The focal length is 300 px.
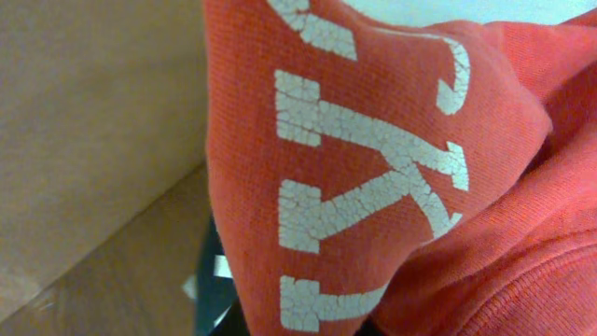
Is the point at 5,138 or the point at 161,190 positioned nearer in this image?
the point at 5,138

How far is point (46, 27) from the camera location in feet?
0.71

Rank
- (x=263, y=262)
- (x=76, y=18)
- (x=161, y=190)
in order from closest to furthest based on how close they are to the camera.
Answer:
1. (x=263, y=262)
2. (x=76, y=18)
3. (x=161, y=190)

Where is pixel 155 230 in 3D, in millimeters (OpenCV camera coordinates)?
(-166, 70, 347)

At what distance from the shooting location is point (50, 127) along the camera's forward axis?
0.26m

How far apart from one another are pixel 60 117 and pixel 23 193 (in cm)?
7.8

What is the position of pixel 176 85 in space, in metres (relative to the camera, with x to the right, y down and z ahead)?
(-0.129, -0.087, 0.315)

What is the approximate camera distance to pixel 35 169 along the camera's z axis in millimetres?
265

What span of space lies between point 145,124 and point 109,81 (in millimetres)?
56

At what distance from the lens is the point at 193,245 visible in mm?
328

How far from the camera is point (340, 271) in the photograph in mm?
70

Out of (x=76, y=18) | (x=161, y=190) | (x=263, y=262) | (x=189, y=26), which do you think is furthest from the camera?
(x=161, y=190)

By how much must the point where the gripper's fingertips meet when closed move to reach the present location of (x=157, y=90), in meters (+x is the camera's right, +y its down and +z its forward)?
(-0.142, -0.113, 0.207)

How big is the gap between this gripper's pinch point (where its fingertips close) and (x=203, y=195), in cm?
29.5

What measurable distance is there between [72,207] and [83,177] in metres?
0.04

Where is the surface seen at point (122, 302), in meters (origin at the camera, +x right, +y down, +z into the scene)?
(-0.179, 0.135, 0.302)

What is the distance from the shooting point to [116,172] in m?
0.32

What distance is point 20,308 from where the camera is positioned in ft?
1.03

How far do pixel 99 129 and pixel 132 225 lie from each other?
125 mm

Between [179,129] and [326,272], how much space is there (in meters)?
0.32

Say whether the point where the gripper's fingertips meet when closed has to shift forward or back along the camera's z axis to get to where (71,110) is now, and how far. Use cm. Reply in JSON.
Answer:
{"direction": "forward", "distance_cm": 16.5}

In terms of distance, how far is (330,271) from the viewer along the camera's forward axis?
0.07 meters

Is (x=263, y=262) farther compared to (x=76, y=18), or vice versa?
(x=76, y=18)

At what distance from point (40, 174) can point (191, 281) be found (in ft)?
0.56

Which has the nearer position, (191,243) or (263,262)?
(263,262)

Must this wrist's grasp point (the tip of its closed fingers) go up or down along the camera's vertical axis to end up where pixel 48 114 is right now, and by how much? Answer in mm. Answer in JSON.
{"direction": "up", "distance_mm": 79}

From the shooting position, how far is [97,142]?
0.29 meters
